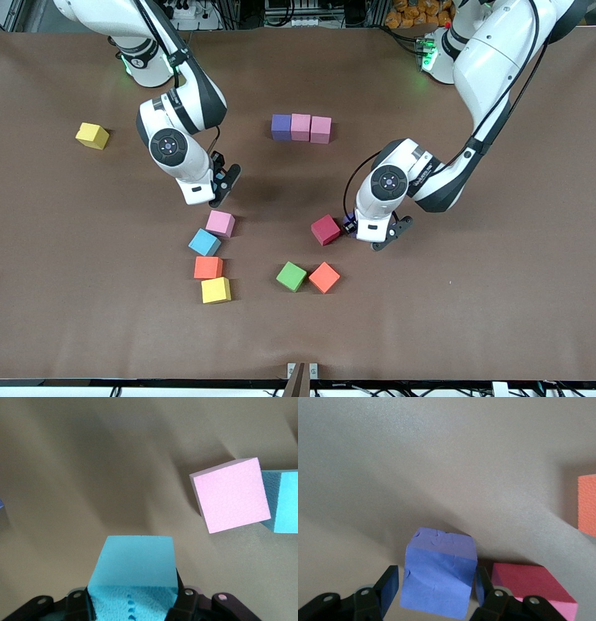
depth reading for the purple cube at x=437, y=571: 15 centimeters
Up/down (gripper camera) from the gripper axis to the purple cube at x=437, y=571: Up
